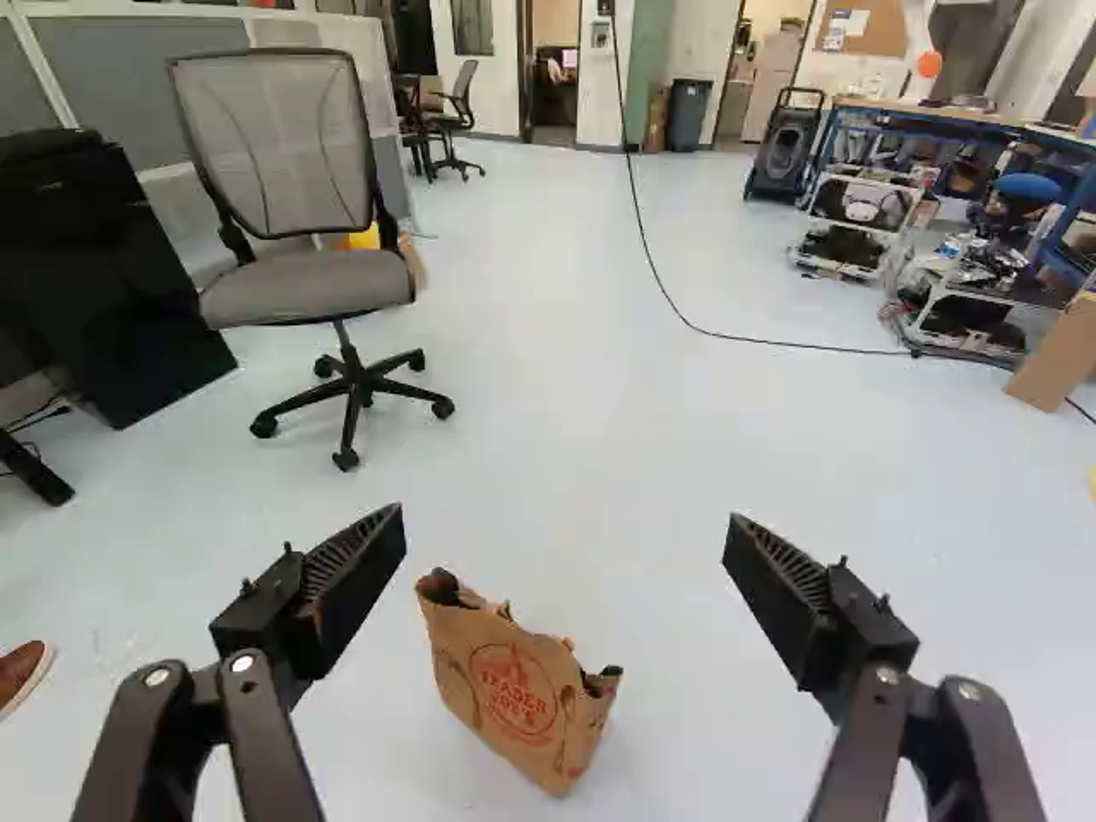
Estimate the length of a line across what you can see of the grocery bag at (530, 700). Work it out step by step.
Real span ≈ 32.1 cm
Opposite edges: (430, 643), (598, 739)
Span in pixels = sqrt((598 - 430)^2 + (739 - 643)^2) = 193 px
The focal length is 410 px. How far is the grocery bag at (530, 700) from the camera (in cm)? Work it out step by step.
Depth = focal length * real span / span in pixels = 410 * 32.1 / 193 = 68.2 cm
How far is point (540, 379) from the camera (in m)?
1.76
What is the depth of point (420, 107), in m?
4.09
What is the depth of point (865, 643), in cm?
11.1
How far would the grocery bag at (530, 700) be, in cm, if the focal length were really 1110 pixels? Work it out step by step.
Depth = focal length * real span / span in pixels = 1110 * 32.1 / 193 = 184.6 cm
